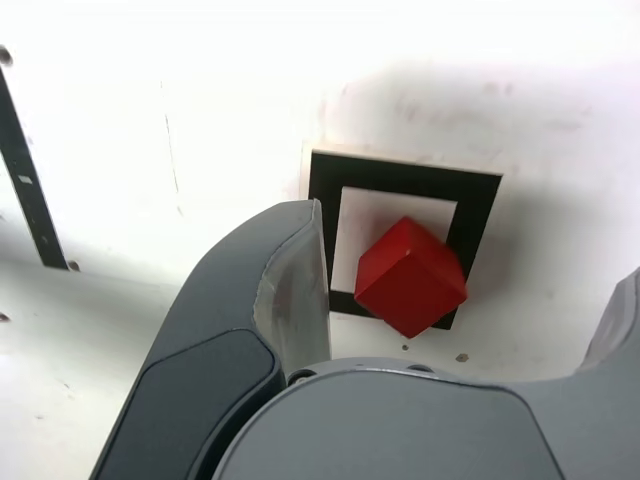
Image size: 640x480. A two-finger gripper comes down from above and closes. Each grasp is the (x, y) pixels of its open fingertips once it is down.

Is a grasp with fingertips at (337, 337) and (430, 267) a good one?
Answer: No

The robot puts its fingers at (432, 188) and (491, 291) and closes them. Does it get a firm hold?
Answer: No

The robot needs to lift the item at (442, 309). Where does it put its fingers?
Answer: [[327, 249], [480, 290]]

